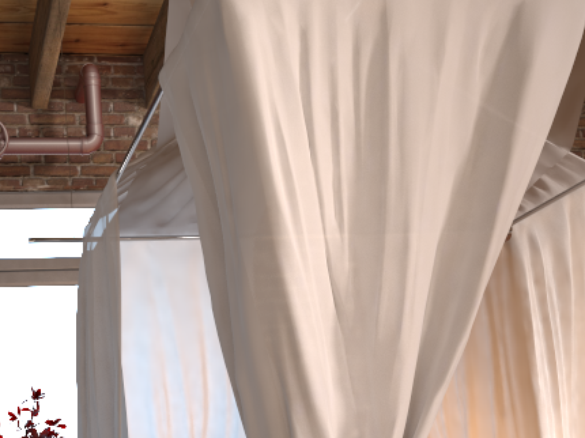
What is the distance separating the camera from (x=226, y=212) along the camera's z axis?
105 inches

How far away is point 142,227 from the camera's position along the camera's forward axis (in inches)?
185

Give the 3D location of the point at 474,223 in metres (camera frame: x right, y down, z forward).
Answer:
(0.39, 0.01, 2.68)

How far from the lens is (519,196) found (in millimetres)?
2763

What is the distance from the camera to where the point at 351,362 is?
2557 mm

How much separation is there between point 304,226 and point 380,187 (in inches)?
8.3

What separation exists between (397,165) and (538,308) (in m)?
2.57

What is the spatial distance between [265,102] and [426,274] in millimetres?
494

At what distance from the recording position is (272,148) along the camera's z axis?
2.51 m

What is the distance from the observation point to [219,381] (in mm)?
4668

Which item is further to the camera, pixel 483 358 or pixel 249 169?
pixel 483 358

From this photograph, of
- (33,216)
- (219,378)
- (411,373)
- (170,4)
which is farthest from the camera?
(33,216)

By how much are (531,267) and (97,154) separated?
2.31 metres

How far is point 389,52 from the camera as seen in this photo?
267 centimetres

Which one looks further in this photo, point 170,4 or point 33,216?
point 33,216

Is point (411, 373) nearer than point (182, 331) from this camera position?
Yes

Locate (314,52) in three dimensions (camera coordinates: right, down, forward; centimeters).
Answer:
(4, -35, 264)

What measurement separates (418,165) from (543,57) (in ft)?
1.33

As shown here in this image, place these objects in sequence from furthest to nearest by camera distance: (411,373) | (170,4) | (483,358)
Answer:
(483,358) → (170,4) → (411,373)

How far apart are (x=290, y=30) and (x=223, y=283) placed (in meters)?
0.60

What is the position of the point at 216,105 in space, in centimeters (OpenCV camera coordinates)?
(-17, -25, 272)

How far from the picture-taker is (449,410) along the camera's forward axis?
4935 millimetres

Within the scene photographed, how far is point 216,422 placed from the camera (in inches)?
181
